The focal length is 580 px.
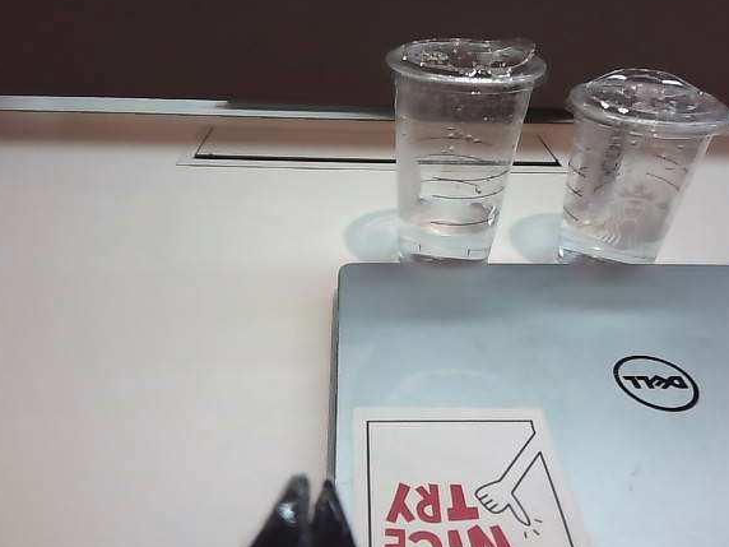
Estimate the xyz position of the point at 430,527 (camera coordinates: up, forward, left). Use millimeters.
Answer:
(-97, 223, -25)

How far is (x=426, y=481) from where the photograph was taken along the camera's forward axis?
241 millimetres

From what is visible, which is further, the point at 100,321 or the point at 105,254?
the point at 105,254

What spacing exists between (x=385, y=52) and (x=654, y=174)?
409 mm

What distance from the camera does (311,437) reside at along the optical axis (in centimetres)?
28.5

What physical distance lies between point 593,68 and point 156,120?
20.56 inches

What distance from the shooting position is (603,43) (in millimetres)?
669

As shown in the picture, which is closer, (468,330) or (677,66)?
(468,330)

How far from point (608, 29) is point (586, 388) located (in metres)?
0.526

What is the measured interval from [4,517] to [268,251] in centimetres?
23.9

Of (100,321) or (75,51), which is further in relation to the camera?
(75,51)

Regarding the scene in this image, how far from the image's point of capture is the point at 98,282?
1.310 feet

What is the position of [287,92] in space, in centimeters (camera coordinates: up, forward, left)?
(22.1, 70.7, 9.4)

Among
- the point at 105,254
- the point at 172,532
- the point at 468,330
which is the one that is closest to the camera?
the point at 172,532

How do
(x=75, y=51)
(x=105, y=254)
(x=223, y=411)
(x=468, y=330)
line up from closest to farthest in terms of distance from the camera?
(x=223, y=411), (x=468, y=330), (x=105, y=254), (x=75, y=51)

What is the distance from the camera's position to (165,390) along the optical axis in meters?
0.312

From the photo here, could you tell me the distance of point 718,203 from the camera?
53.8 centimetres

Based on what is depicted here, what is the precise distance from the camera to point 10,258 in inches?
16.66

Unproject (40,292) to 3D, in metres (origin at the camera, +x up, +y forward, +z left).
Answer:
(-0.013, 0.387, 0.214)

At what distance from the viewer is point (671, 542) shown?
220 millimetres

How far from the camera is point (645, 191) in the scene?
0.361m

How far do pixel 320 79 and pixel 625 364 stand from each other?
518 millimetres
